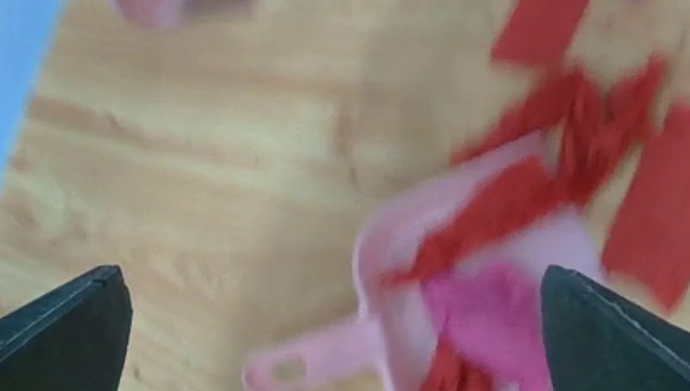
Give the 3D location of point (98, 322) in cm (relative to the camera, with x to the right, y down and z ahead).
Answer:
(-4.6, 2.4, 13.3)

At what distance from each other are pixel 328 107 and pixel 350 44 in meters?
0.045

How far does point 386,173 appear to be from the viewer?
0.451 metres

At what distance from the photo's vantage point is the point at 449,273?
1.348 feet

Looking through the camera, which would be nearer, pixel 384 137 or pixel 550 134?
pixel 550 134

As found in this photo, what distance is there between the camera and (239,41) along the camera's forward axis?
53.5 centimetres

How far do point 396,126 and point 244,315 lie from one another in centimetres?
15.8

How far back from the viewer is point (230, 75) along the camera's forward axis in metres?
0.531

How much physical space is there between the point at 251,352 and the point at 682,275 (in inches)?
10.20

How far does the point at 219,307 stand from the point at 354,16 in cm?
21.6

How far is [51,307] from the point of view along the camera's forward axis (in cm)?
11.9

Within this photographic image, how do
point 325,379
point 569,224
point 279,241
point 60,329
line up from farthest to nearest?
1. point 279,241
2. point 325,379
3. point 569,224
4. point 60,329

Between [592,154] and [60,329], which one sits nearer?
[60,329]

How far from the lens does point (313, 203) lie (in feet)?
1.547

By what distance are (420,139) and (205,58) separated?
0.193 m

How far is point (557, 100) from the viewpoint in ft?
1.310

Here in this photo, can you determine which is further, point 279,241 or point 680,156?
point 279,241

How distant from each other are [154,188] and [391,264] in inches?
8.05

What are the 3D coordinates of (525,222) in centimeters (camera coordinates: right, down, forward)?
(9.7, 1.5, 39.3)

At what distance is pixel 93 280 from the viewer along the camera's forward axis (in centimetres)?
13.4

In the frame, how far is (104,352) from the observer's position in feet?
0.441

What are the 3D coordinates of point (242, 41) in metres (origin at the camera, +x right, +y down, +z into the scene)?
(-0.075, -0.112, 0.532)

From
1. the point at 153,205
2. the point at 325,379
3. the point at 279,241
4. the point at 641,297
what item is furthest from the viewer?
the point at 153,205
